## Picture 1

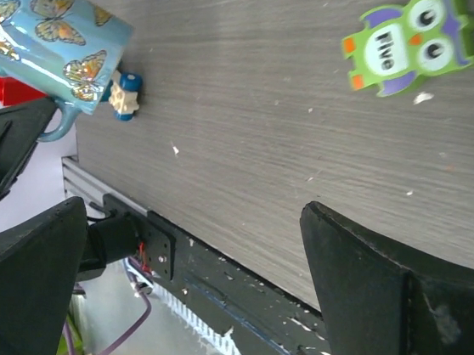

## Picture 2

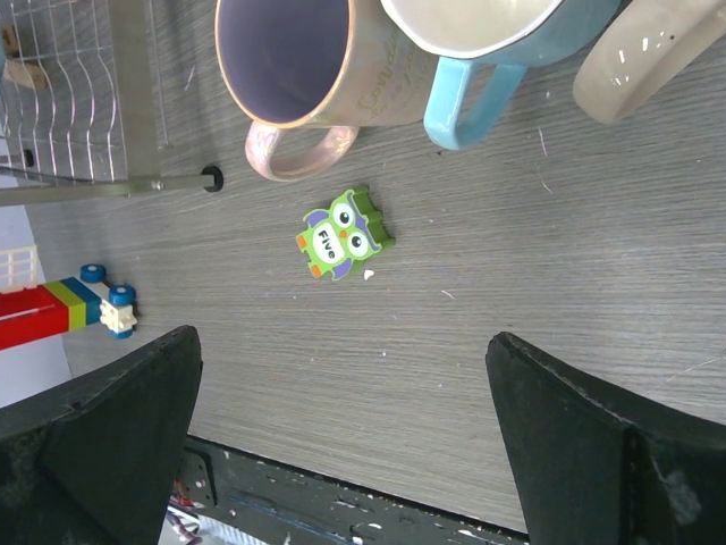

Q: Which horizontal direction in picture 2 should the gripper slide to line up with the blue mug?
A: right
